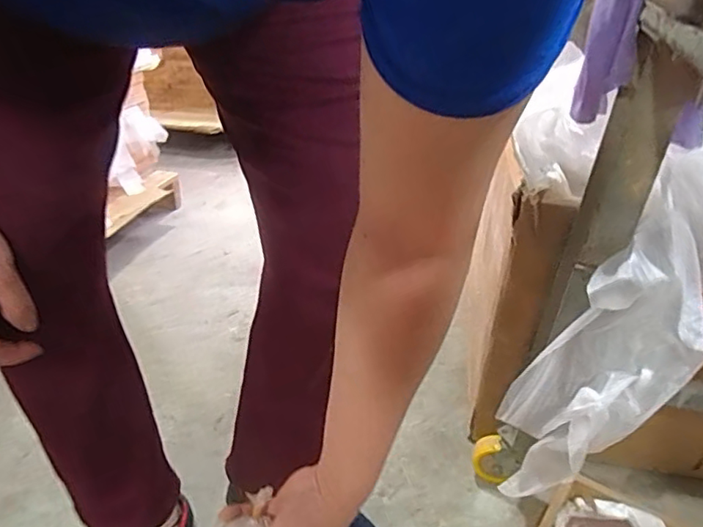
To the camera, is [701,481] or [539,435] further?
[701,481]

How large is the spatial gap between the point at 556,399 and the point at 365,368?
0.374 metres

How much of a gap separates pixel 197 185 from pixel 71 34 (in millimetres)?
1538

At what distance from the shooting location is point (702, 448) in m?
0.829

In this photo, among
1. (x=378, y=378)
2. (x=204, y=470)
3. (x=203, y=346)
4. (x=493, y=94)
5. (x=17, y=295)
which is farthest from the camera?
(x=203, y=346)

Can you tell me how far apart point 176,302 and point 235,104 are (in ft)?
2.598

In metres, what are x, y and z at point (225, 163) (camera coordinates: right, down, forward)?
(-0.441, -0.347, 1.984)

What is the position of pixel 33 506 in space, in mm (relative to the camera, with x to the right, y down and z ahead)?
(-467, 357, 801)

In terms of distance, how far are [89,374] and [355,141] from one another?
345 millimetres

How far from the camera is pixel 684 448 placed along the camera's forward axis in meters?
0.838

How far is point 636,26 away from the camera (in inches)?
21.58

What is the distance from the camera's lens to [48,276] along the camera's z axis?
47.9cm

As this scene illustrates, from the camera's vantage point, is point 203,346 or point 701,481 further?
point 203,346

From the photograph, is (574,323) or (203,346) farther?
(203,346)

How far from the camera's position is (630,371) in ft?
1.963

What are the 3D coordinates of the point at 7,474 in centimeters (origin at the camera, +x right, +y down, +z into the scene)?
(-53.3, 32.7, 84.6)

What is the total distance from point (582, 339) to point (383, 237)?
1.279 feet

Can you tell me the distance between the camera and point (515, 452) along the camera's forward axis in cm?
78.6

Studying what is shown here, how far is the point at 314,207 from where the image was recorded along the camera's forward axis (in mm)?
492

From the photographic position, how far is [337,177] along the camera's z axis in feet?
1.569

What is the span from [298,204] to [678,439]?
2.261 ft

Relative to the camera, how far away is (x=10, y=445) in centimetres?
89.3

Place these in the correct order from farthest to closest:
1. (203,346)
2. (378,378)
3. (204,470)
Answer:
(203,346), (204,470), (378,378)
